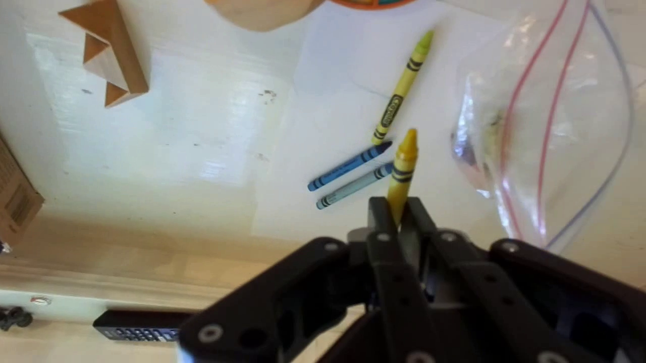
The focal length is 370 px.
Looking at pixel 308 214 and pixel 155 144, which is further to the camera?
pixel 308 214

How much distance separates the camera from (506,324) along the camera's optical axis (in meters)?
0.079

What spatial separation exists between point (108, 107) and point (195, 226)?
174 millimetres

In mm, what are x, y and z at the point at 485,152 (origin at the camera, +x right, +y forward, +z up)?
(123, 285, 24)

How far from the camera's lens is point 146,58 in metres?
0.227

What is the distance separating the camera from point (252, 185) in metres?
0.326

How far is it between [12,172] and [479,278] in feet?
1.167

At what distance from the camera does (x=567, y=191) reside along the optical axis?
32.8cm

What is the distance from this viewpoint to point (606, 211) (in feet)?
1.153

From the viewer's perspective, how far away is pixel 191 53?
0.224m

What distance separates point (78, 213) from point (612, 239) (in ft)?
1.793

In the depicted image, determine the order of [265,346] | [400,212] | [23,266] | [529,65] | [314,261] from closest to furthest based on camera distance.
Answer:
[265,346], [314,261], [400,212], [529,65], [23,266]

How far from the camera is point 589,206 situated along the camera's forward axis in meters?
0.346

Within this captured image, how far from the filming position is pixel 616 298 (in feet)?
0.313

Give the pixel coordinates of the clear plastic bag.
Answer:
(581,131)

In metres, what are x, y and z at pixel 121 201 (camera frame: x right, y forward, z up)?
(-0.192, 0.348, -0.018)

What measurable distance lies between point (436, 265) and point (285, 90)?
0.164m
